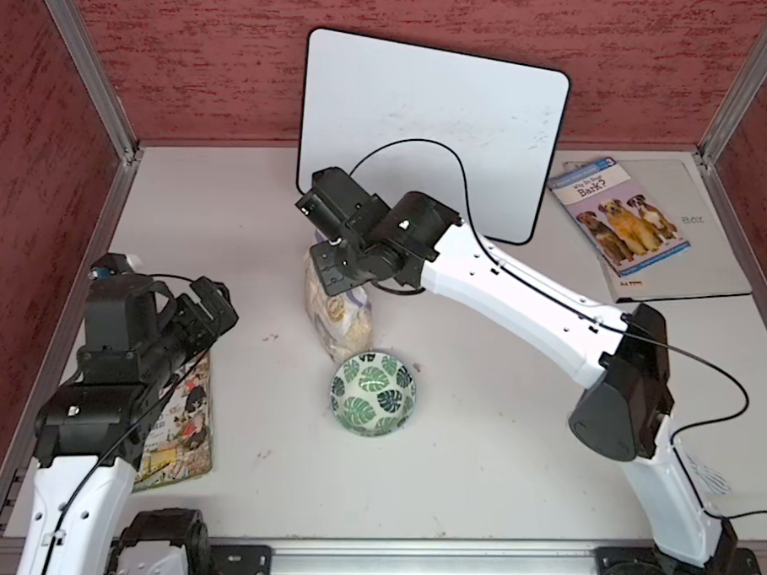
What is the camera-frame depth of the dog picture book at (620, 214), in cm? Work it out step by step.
Real size ~ 21.4 cm
Edge pixels: (585, 167), (656, 261)
Size in pixels = sqrt((656 - 585)**2 + (261 - 167)**2) = 118 px
Focal length ~ 610 px
Depth = focal length * real size / size in pixels = 610 * 21.4 / 118 = 110.6 cm
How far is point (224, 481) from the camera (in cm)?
83.7
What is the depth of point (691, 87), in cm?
116.4
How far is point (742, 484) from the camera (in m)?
0.828
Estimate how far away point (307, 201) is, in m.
0.631
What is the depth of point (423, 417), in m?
0.889
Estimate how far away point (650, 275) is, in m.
1.025
